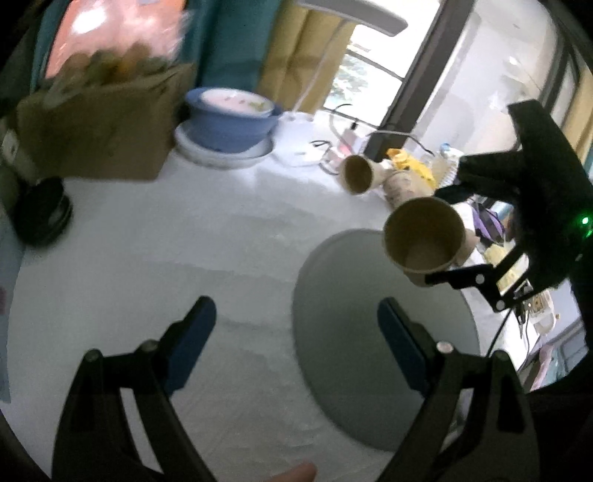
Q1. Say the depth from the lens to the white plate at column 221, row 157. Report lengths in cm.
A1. 31

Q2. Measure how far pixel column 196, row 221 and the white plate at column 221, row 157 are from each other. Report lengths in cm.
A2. 12

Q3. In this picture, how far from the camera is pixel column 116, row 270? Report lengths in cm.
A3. 17

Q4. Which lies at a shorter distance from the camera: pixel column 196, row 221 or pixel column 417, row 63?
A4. pixel column 196, row 221

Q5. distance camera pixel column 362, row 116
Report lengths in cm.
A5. 193

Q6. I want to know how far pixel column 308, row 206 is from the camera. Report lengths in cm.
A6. 33

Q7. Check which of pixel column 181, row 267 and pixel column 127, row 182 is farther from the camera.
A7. pixel column 127, row 182

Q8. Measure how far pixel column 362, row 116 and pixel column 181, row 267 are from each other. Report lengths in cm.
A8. 226

